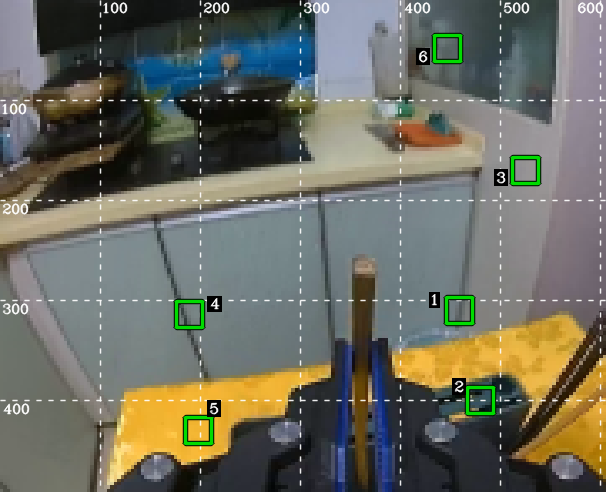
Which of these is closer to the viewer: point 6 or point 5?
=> point 5
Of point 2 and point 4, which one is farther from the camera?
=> point 4
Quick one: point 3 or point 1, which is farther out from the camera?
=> point 1
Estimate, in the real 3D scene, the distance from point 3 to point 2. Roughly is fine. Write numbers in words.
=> sixty-three centimetres
